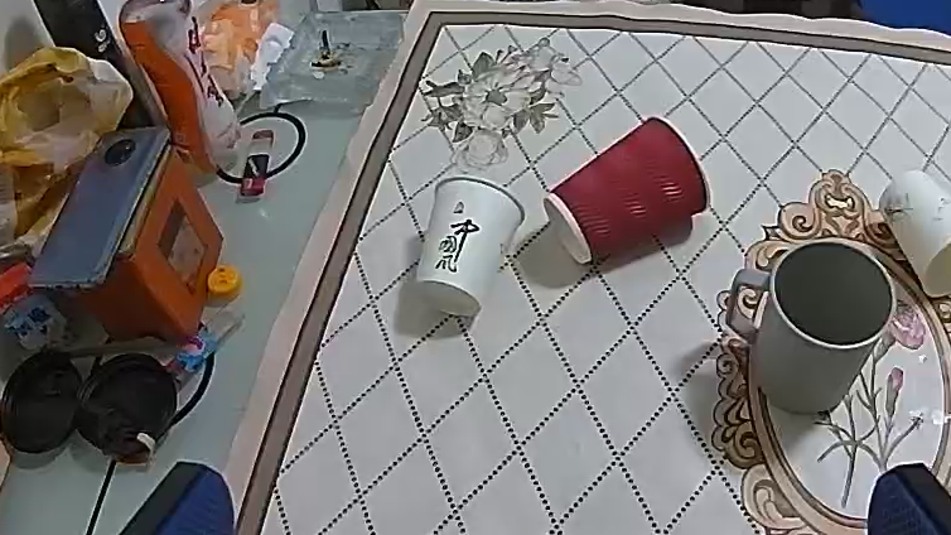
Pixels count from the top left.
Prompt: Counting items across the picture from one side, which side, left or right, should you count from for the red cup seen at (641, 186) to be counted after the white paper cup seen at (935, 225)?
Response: Right.

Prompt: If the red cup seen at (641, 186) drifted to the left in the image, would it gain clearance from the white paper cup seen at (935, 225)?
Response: Yes.

